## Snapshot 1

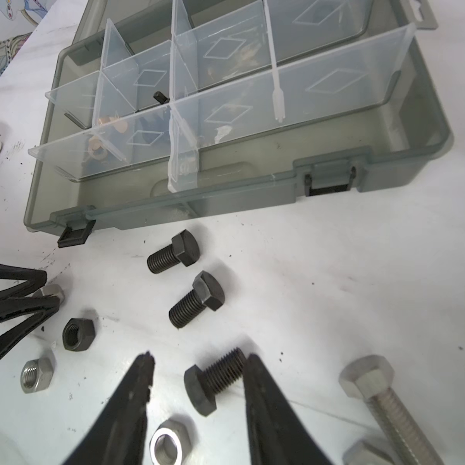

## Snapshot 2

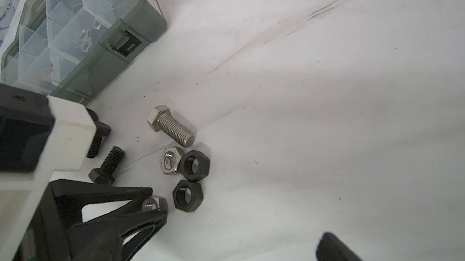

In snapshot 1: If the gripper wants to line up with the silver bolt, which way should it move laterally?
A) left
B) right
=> B
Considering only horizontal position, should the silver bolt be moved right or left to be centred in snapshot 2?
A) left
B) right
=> B
